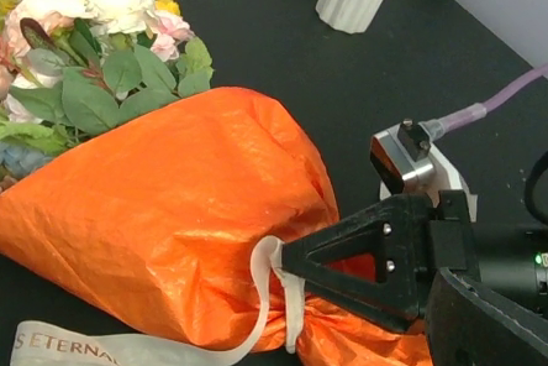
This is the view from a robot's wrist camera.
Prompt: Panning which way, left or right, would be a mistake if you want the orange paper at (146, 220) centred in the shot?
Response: Right.

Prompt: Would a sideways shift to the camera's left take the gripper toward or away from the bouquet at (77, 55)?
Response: Toward.

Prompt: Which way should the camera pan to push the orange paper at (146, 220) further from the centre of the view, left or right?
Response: Right.

